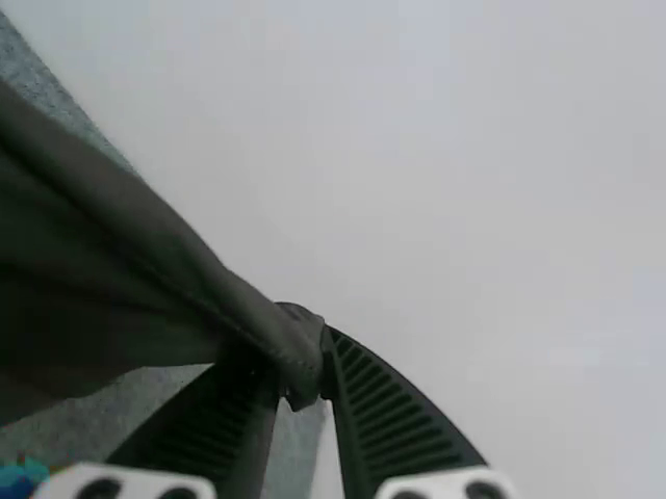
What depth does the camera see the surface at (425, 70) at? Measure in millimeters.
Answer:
Approximately 413 mm
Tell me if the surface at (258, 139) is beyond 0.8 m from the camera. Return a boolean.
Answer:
False
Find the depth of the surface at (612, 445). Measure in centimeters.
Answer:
Approximately 56.0 cm
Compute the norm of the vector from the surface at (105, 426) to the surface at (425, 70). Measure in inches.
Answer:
Approximately 14.9 in
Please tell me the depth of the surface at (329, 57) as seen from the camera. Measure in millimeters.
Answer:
Approximately 408 mm
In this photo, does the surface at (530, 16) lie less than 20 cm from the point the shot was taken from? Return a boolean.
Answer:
False
